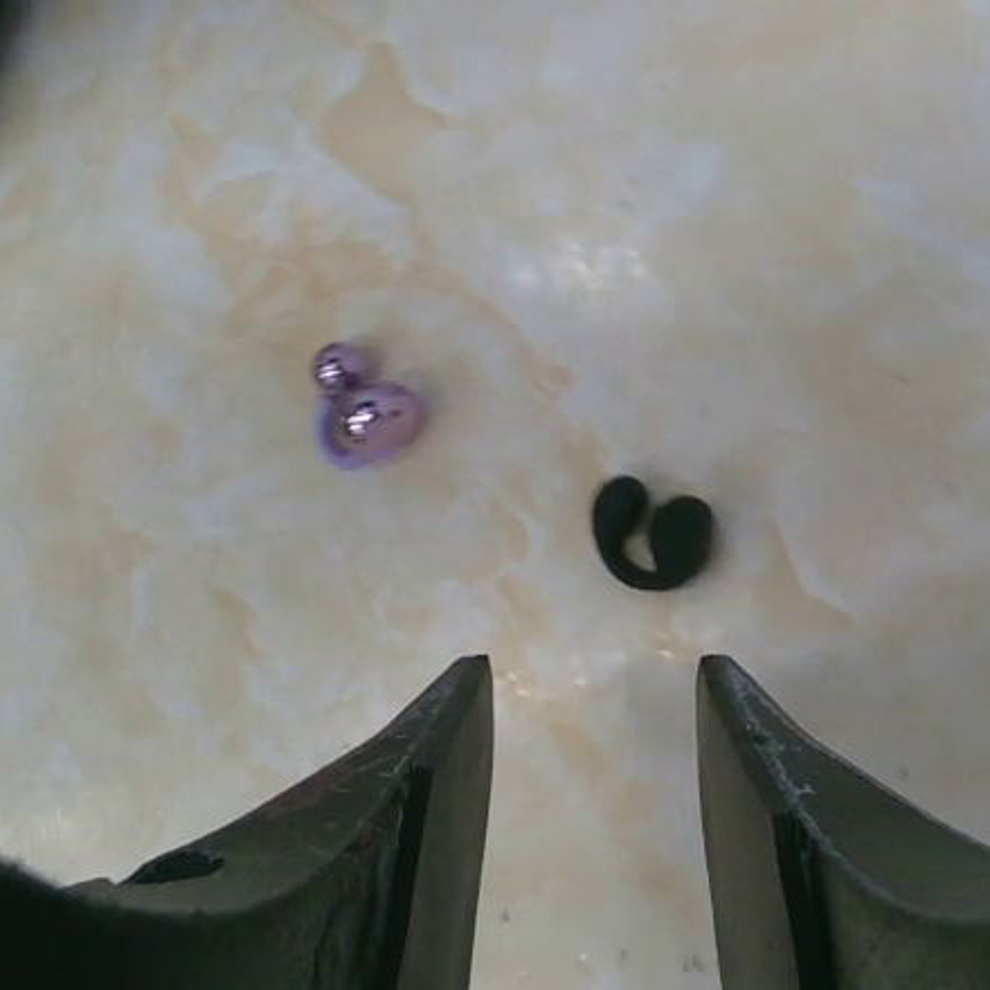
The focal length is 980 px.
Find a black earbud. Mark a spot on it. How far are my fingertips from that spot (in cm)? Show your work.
Where the fingertips would meet: pixel (595, 681), depth ≈ 14.9 cm
Black earbud: pixel (682, 518), depth ≈ 20.7 cm
Forward = object depth − fingertip depth = 20.7 − 14.9 = 5.8 cm
Right of the fingertips ≈ 1.7 cm
Down from the fingertips ≈ -2.6 cm
Total distance = √(forward² + right² + down²) = √(5.8² + 1.7² + (-2.6)²) = 6.6 cm
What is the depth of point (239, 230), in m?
0.238
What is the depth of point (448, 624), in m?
0.217
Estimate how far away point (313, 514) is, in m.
0.227
